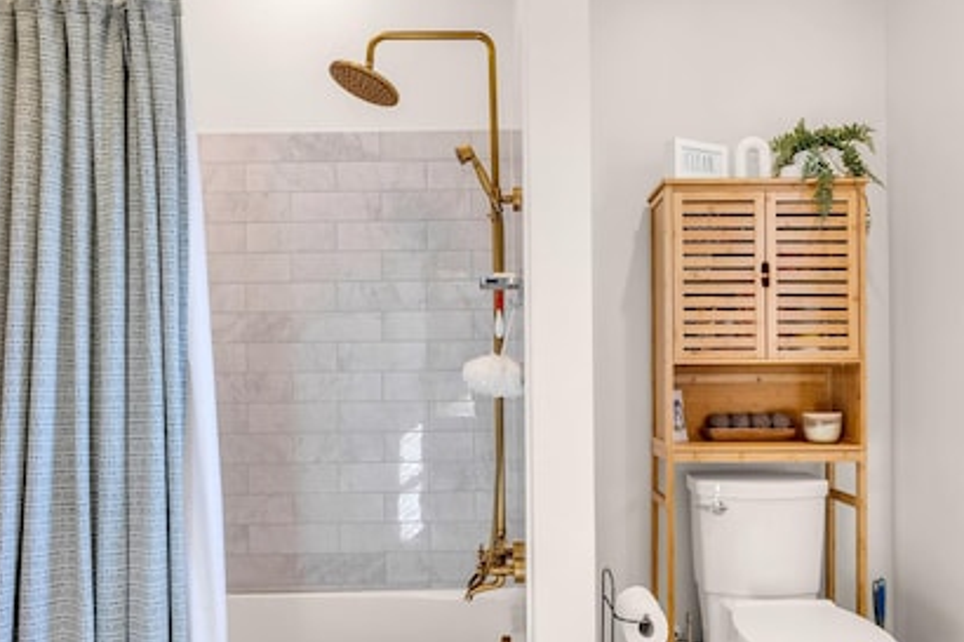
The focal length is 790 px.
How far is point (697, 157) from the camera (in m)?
2.402
